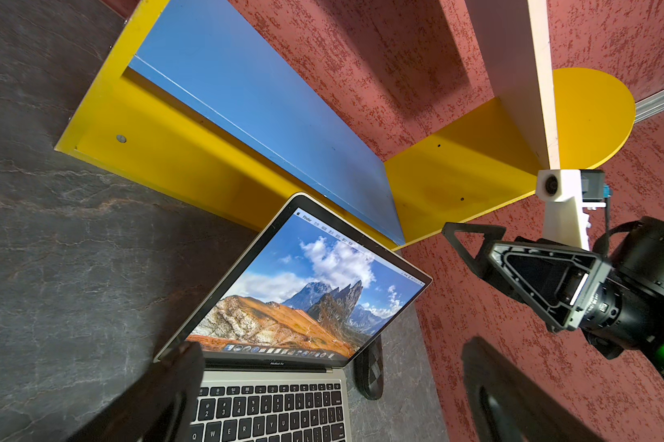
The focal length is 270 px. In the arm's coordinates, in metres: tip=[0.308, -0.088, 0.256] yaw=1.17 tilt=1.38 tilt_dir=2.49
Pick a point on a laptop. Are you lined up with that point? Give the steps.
Laptop: at (316, 287)
Where the gripper would land if it went straight down: (69, 425)
Error right in the image: about 0.126 m
Error up in the image: about 0.115 m
Image right, in the arm's axes = (cos(yaw), sin(yaw)) = (cos(1.17), sin(1.17)) = (0.390, 0.921)
Image up, in the arm's axes = (-sin(yaw), cos(yaw)) = (-0.921, 0.390)
Move = error right * image right + error up * image up = 0.126 * (0.390, 0.921) + 0.115 * (-0.921, 0.390) = (-0.057, 0.161) m
Goal = tip + move = (0.308, -0.088) + (-0.057, 0.161) = (0.251, 0.073) m
Length of the move = sqrt((-0.057)^2 + 0.161^2) = 0.171 m
Lined up (within 0.02 m)? 0.171 >= 0.02, so no
